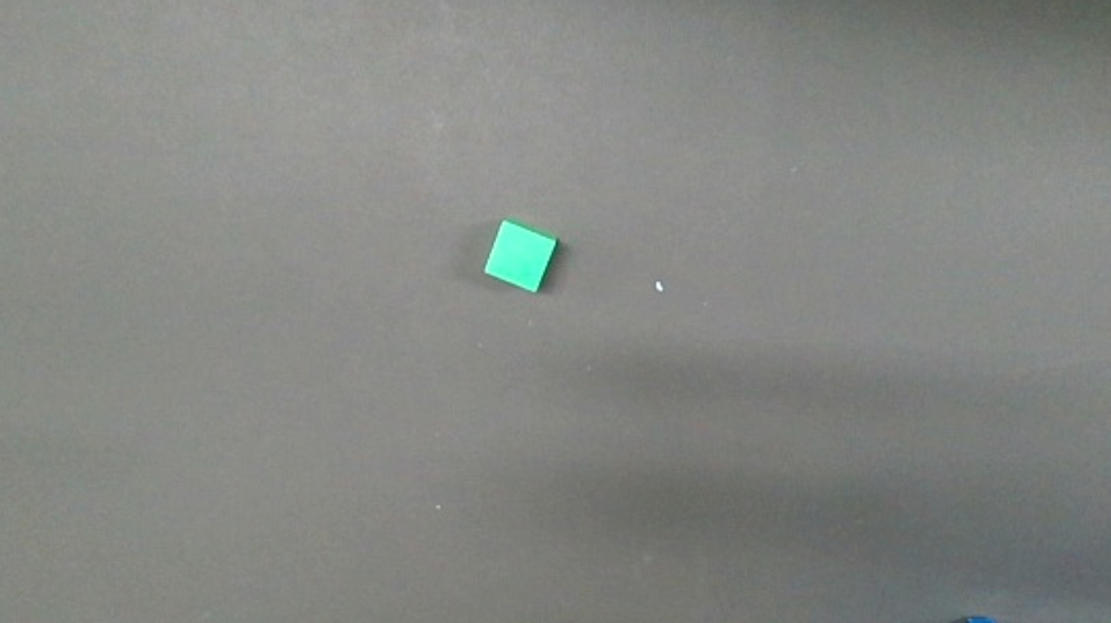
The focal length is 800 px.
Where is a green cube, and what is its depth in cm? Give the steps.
Location: (521, 253)
Edges: (492, 244), (548, 266)
Size in pixels = sqrt((548 - 492)^2 + (266 - 244)^2) = 60 px
True size ≈ 3.8 cm
Depth = focal length * true size / size in pixels = 800 * 3.8 / 60 = 50.7 cm
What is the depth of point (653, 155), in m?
0.517
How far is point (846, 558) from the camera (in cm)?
59.1
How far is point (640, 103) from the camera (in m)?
0.509
